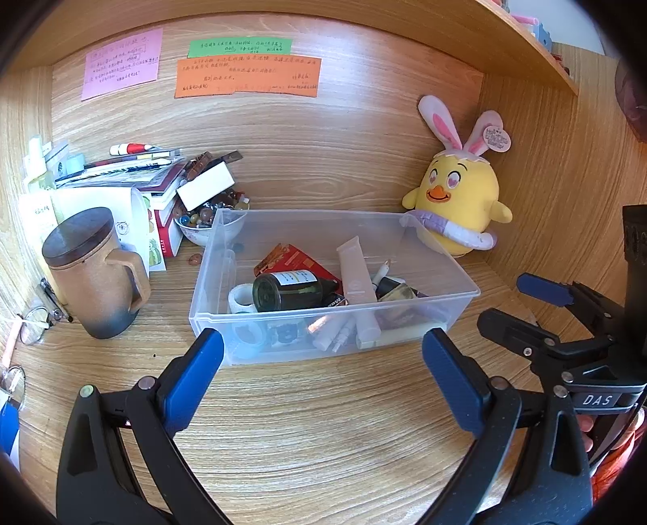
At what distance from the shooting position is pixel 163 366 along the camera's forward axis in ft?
0.597

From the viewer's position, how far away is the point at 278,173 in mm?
369

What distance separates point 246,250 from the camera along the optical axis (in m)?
0.307

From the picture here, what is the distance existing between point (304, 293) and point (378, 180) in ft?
0.961

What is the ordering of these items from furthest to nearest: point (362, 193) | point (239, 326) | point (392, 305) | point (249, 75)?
point (362, 193)
point (249, 75)
point (392, 305)
point (239, 326)

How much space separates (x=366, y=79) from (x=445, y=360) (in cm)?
38.8

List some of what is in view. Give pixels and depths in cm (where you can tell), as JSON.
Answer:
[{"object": "pale tube", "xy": [356, 278], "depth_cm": 26.8}, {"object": "red packet", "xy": [291, 258], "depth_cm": 27.9}, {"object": "yellow plush chick", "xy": [461, 210], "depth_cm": 31.9}, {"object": "clear bin", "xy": [332, 343]}, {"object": "dark bottle", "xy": [289, 291], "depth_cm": 20.4}, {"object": "brown lidded mug", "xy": [94, 275]}]

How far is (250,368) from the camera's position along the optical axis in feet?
0.665

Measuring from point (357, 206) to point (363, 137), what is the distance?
12.9 cm

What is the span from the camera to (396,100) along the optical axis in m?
0.333

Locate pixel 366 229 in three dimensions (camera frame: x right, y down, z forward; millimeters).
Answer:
(58, -42, 328)

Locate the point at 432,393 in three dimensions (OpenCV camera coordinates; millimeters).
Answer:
(104, 127, 196)

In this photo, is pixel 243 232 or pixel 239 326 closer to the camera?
pixel 239 326

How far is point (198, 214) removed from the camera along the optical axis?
291 millimetres

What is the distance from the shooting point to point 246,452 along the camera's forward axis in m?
0.140

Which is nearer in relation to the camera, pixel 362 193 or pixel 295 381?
pixel 295 381

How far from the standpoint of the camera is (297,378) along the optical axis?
0.665ft

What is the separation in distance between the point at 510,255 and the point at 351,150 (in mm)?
330
